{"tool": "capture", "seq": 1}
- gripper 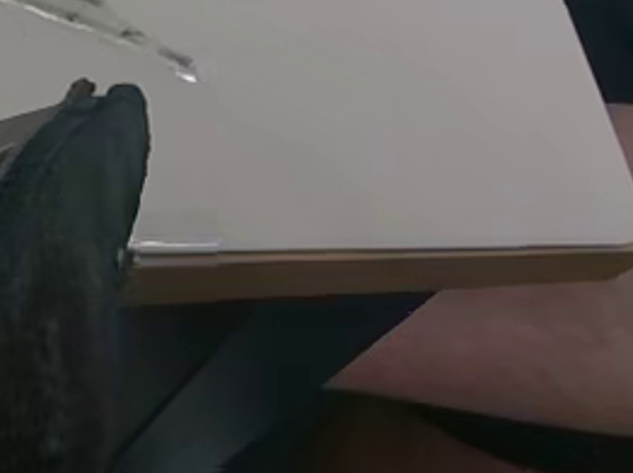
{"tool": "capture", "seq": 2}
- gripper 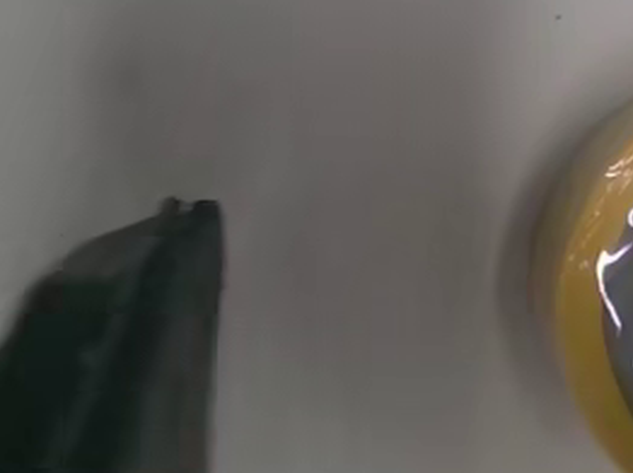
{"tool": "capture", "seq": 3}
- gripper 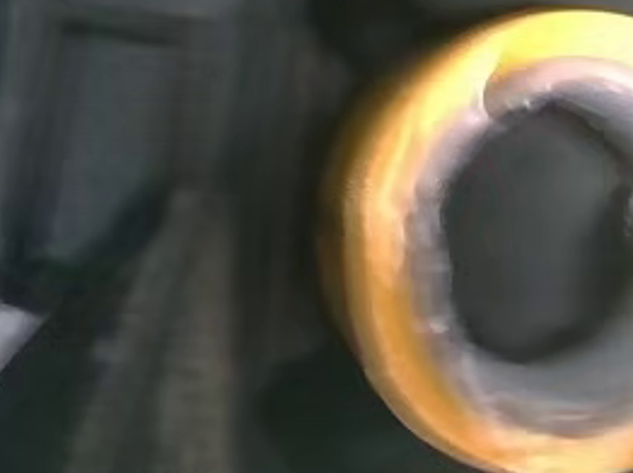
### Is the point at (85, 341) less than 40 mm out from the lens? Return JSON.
{"result": false}

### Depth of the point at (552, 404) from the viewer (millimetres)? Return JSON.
{"result_mm": 104}

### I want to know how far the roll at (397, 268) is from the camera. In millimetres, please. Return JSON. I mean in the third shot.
{"result_mm": 97}

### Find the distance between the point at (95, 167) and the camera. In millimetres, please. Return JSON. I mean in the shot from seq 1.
{"result_mm": 89}

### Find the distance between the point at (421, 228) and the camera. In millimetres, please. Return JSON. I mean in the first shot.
{"result_mm": 171}

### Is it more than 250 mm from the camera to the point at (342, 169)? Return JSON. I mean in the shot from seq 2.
{"result": false}

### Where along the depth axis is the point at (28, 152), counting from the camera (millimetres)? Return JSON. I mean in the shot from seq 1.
{"result_mm": 77}

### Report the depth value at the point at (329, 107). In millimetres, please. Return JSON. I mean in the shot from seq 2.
{"result_mm": 107}

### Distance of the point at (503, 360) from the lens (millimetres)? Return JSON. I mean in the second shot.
{"result_mm": 107}

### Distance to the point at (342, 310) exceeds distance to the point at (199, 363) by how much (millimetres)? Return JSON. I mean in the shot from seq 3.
{"result_mm": 23}

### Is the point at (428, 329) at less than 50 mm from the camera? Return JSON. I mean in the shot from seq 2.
{"result": false}

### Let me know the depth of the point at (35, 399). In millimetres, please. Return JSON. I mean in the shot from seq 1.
{"result_mm": 73}

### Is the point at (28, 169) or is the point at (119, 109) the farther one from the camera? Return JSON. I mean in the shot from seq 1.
{"result": "point at (119, 109)"}

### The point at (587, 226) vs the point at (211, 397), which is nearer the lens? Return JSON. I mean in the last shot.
{"result": "point at (211, 397)"}

